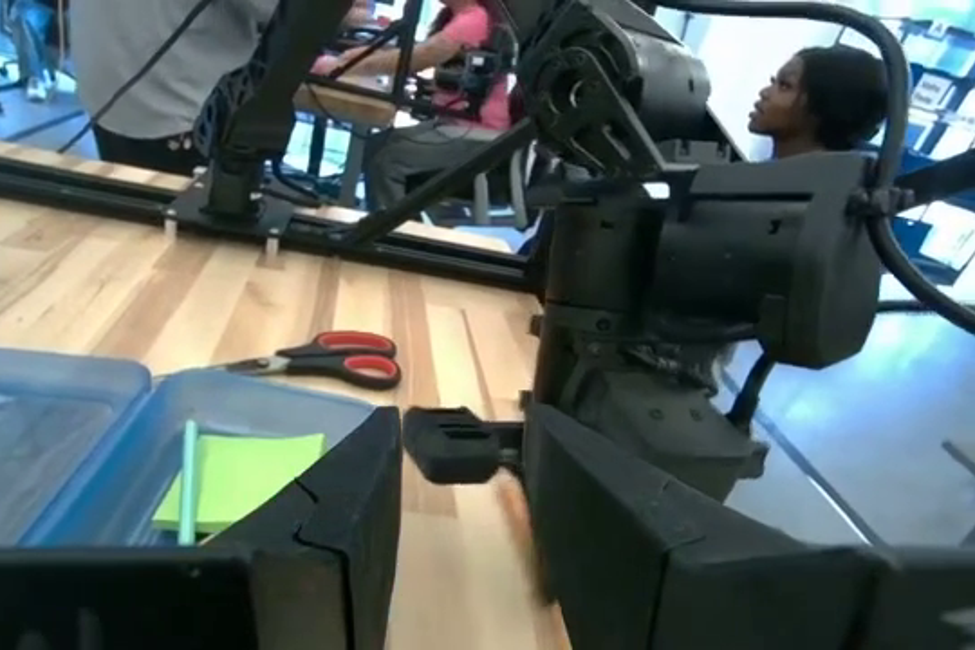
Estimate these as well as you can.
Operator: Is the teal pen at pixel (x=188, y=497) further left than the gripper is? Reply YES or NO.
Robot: YES.
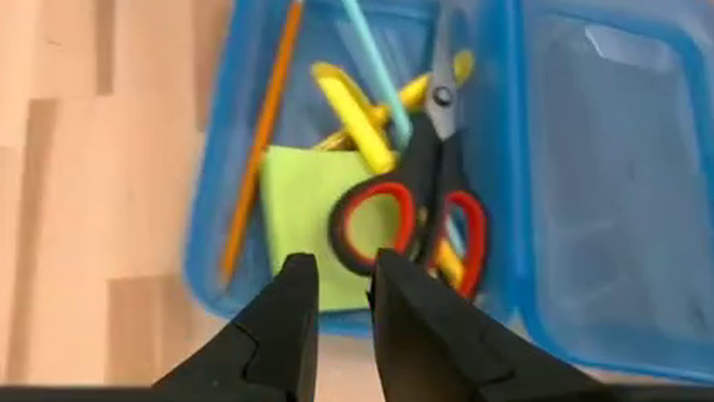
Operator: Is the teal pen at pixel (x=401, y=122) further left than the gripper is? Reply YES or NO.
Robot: NO.
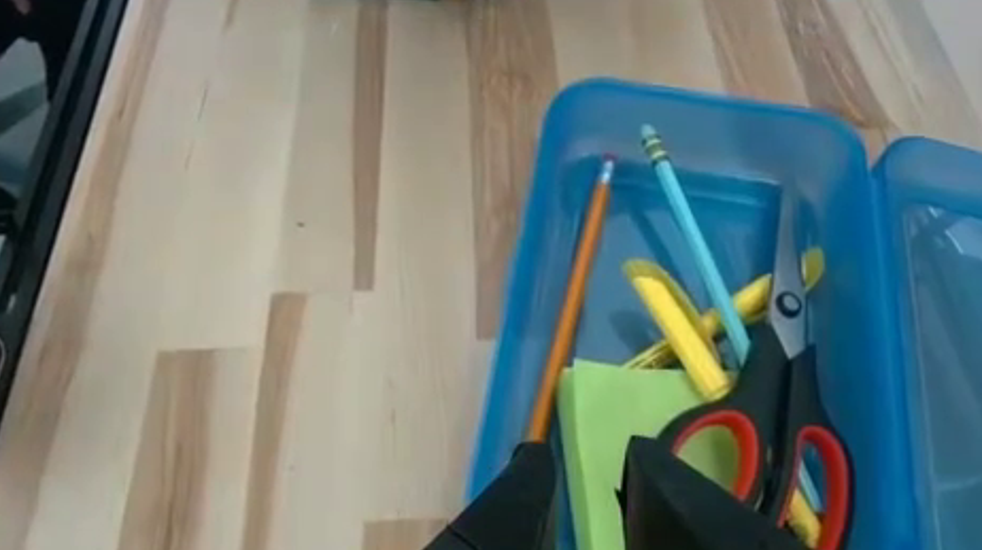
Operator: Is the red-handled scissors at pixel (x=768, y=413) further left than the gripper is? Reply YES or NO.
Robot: NO.
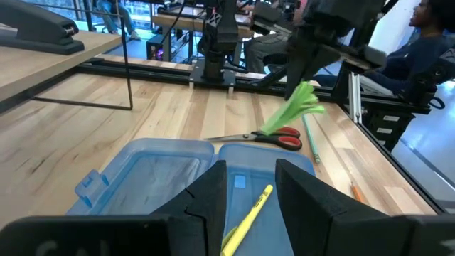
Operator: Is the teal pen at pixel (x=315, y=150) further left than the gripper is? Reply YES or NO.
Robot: NO.
